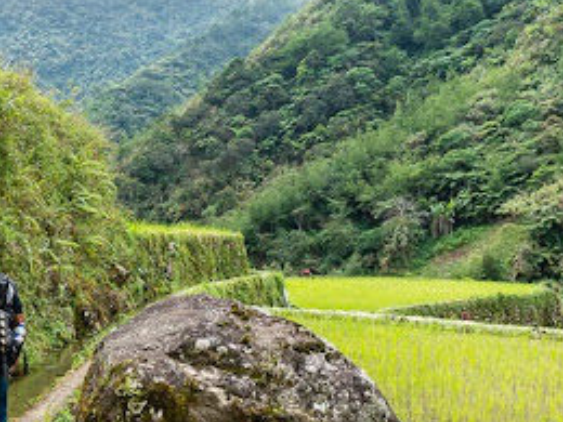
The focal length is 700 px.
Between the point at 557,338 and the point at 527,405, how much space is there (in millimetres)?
7057

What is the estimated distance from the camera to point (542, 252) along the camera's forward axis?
42.2 m

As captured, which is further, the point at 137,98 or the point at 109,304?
the point at 137,98

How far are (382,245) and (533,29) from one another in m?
24.3

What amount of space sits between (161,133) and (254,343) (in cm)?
5947

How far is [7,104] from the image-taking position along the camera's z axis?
1490cm

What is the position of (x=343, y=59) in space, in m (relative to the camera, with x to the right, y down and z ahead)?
(5.17, -13.88, 70.36)

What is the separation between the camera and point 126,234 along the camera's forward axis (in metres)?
21.3

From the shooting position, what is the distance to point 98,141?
21943 millimetres

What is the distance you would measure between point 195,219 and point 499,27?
104ft

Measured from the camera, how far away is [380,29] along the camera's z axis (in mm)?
74174

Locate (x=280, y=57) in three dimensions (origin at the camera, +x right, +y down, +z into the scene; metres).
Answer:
(-0.62, -14.56, 71.08)

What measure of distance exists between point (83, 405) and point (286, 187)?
173 feet

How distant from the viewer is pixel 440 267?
48833mm

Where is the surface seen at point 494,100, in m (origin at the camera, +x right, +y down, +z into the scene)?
(15.27, -7.86, 58.05)

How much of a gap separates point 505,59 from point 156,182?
100 ft

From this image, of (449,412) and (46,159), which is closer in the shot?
(449,412)

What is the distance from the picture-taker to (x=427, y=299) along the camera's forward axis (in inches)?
1106

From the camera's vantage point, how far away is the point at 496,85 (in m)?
60.4

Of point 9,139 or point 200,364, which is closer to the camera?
point 200,364

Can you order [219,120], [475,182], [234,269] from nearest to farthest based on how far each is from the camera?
[234,269] → [475,182] → [219,120]

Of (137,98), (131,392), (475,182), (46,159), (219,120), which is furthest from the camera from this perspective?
(137,98)

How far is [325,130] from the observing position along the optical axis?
64.1 metres
